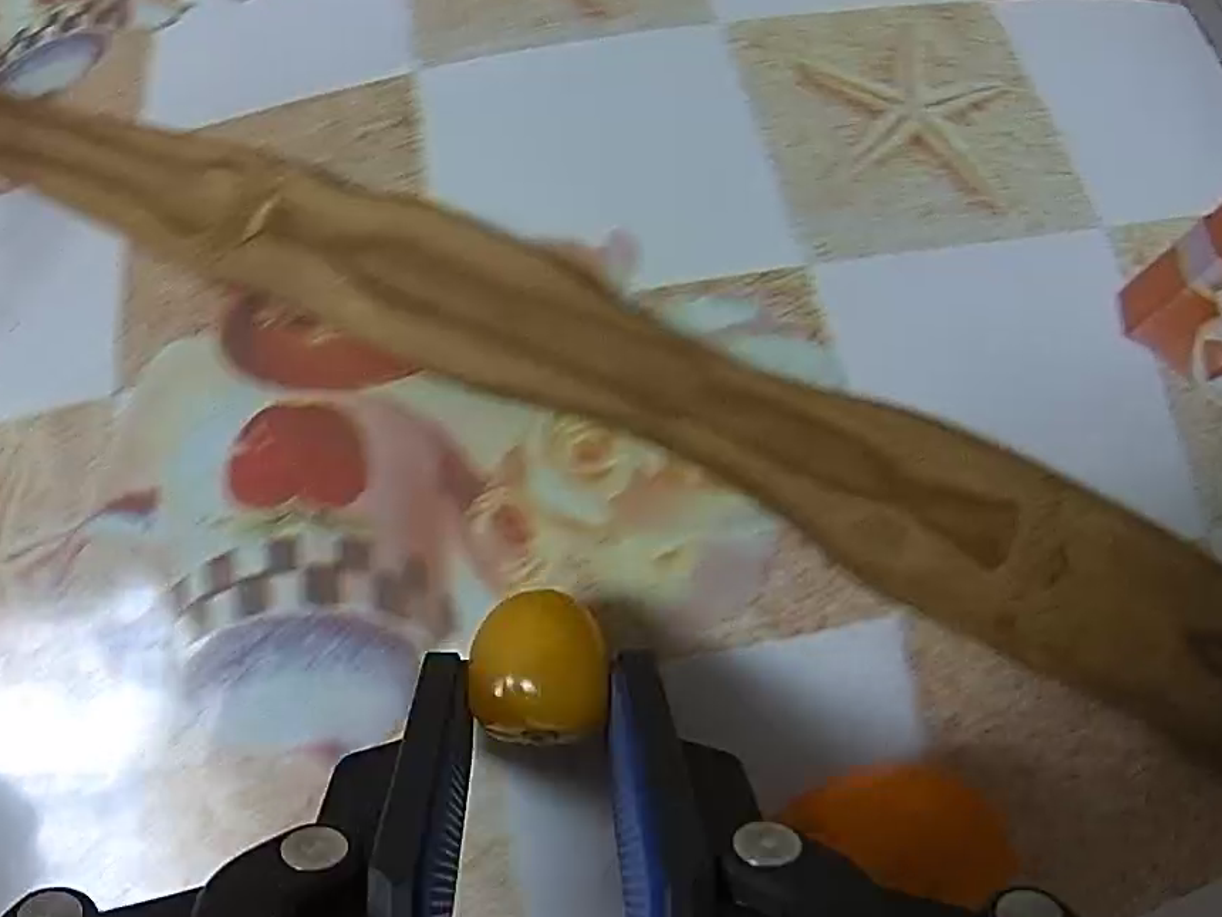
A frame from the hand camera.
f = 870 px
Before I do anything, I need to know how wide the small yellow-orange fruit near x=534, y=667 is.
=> 1.8 cm
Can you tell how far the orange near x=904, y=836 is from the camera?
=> 9.6 cm
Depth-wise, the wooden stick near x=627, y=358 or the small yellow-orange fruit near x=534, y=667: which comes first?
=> The small yellow-orange fruit
